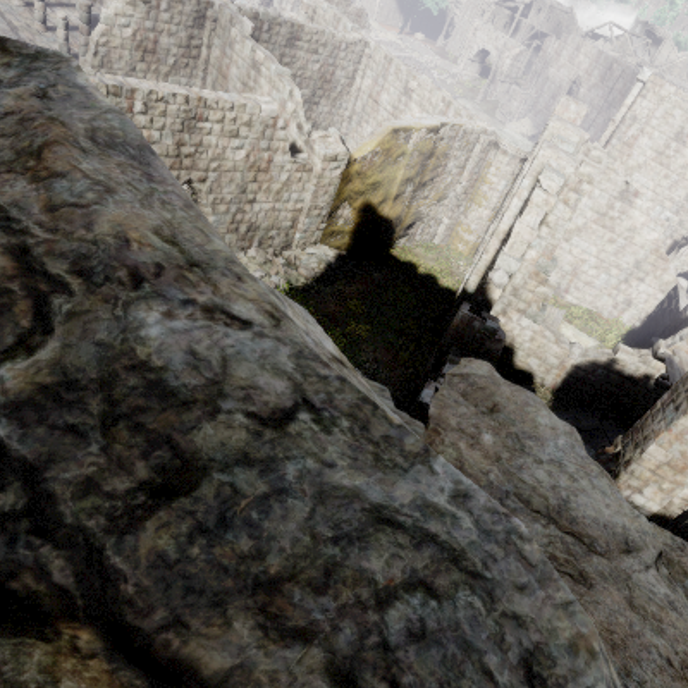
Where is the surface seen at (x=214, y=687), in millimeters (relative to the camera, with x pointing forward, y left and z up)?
(949, 238, -628)

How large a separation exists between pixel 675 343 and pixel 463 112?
15677mm

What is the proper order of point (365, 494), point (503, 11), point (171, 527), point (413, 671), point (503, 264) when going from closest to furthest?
1. point (413, 671)
2. point (171, 527)
3. point (365, 494)
4. point (503, 264)
5. point (503, 11)

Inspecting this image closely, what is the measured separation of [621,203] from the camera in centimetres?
2716

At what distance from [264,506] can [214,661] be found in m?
0.36

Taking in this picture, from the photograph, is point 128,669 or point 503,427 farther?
point 503,427

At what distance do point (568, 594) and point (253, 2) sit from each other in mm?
63722

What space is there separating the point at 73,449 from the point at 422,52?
9070cm

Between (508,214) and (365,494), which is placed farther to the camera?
(508,214)

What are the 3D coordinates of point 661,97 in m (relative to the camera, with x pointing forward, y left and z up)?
(33.56, -18.83, 14.35)

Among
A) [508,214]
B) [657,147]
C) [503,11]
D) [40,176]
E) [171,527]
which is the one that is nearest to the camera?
[171,527]

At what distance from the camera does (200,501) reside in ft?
4.12

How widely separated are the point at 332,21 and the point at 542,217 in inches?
928

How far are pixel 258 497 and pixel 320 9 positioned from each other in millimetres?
39814

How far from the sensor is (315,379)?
1614 mm

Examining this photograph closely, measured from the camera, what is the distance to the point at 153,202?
1.95 meters

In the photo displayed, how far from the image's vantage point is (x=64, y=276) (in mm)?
1609

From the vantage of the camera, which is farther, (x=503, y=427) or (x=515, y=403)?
(x=515, y=403)

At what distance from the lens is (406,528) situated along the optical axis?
131 centimetres

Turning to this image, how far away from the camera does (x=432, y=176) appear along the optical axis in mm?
27702

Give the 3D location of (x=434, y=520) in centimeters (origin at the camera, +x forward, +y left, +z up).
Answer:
(135, -23, -45)

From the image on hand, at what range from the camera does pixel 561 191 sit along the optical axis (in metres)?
19.3

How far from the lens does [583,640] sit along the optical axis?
4.08 feet
